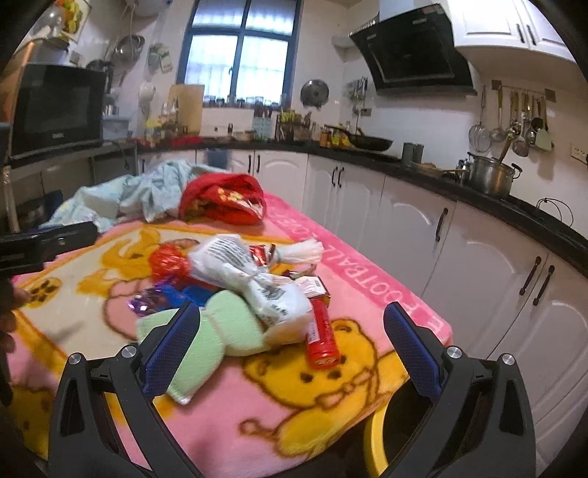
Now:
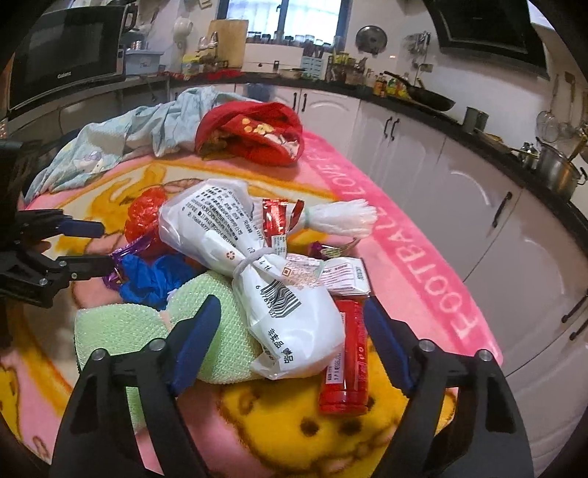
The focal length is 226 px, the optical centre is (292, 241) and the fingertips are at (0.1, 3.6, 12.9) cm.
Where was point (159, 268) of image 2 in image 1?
[187, 295]
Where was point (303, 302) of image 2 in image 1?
[286, 291]
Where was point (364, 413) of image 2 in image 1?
[340, 363]
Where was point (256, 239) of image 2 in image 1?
[253, 266]
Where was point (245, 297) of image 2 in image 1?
[252, 296]
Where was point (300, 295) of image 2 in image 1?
[284, 288]
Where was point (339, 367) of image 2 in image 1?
[315, 332]
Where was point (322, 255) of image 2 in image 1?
[291, 277]
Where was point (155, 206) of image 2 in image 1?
[173, 256]
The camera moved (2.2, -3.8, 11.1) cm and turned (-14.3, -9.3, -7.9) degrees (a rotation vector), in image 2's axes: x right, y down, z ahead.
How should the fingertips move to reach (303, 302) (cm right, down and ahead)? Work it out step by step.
Match in image 1: (286, 291)
Lens distortion: small
With the camera's turn undone = (286, 291) rotated by (14.3, 9.3, 7.9) degrees = (320, 235)
Shift in y = 235 - 302 = -67 px
Pixels from centre = 235 - 241 = -6 px
Depth = (focal length · move down - pixels from centre · move ahead) / shift = (226 · (-3.8) - (-6) · 11.1) / (-67) = (-858.8 - (-66.6)) / (-67) = -792.2 / (-67) = 11.8 cm
Right of the camera = (x - centre x) · depth / focal length = (303 - 292) · 11.8 / 226 = 0.6 cm
Down from the camera = (y - centre y) · depth / focal length = (302 - 241) · 11.8 / 226 = 3.2 cm
From the fingertips = (right, down, depth) - fingertips = (0.6, 3.2, 11.8) - (0.1, 3.6, 12.9) = (0.5, -0.4, -1.1) cm
Between the fingers? yes
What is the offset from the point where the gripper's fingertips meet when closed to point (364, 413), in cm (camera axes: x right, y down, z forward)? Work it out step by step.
Match in image 1: (340, 363)
Lens distortion: too large to triangulate
Depth by eye ≈ 11.3 cm
Right of the camera ≈ 4.9 cm
Down from the camera ≈ 11.5 cm
From the fingertips = (right, down, depth) - fingertips = (4.9, 11.5, 11.3) - (0.1, 3.6, 12.9) = (4.8, 7.9, -1.6) cm
Between the fingers? no
